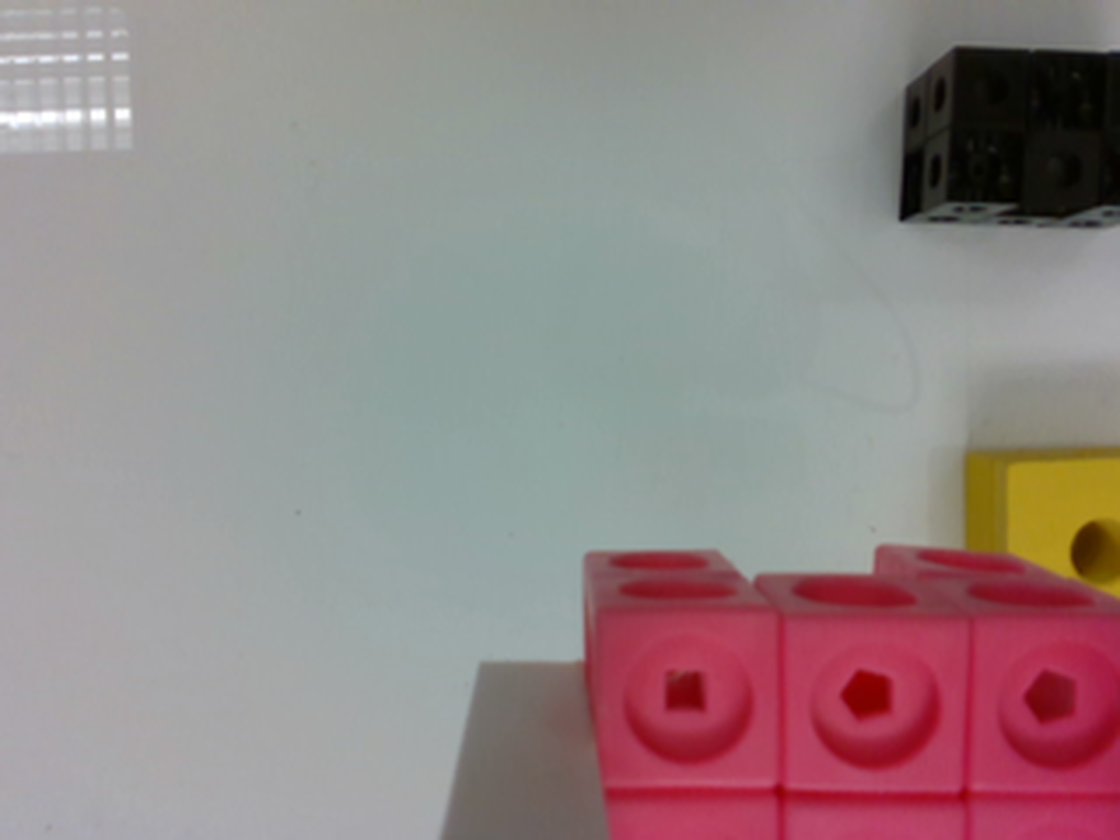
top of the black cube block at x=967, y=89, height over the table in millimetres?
About 36 millimeters.
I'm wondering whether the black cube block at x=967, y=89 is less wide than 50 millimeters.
Yes.
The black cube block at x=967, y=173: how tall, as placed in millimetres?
About 35 millimeters.
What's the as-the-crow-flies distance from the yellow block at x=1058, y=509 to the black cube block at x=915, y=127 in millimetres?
About 109 millimeters.
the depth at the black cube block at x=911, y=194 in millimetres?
About 295 millimeters.
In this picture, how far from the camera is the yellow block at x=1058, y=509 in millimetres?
About 281 millimeters.
